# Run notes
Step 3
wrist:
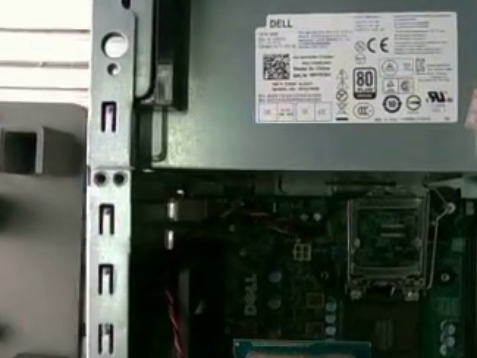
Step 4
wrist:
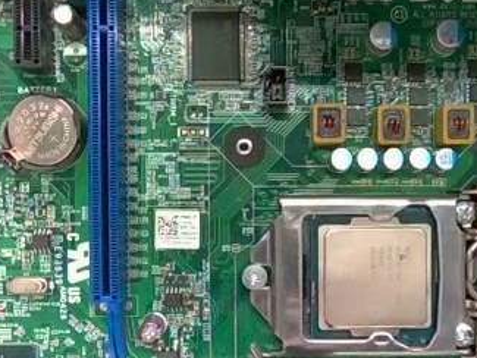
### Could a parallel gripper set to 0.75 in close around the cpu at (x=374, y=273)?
no

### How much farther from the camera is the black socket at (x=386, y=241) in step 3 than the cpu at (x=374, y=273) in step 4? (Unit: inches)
7.8

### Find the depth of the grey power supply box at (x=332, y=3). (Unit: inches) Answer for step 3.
8.8

